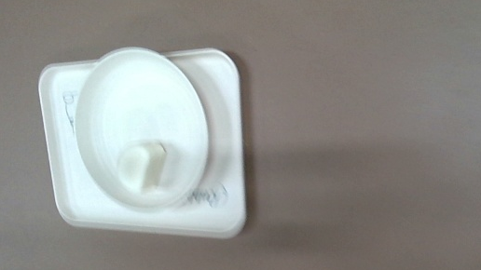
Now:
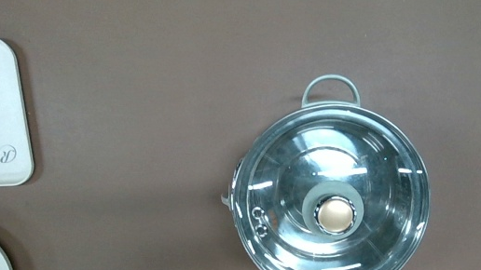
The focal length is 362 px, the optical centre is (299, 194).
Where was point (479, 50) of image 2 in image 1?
out of view
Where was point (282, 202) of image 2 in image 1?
out of view
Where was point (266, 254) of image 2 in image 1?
out of view
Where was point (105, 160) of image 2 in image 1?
[339, 213]
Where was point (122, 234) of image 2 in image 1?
out of view
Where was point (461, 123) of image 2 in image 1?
out of view
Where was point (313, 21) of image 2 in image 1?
out of view
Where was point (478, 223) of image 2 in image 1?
out of view
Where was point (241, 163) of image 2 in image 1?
out of view
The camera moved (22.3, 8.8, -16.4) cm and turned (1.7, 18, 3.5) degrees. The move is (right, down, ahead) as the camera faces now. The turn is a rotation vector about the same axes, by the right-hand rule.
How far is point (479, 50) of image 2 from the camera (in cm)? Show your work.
Same point in image 1: out of view, so can't triangulate
Estimated depth ≈ 53.9 cm
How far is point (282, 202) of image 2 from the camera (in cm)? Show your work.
Same point in image 1: out of view, so can't triangulate
Estimated depth ≈ 53.1 cm
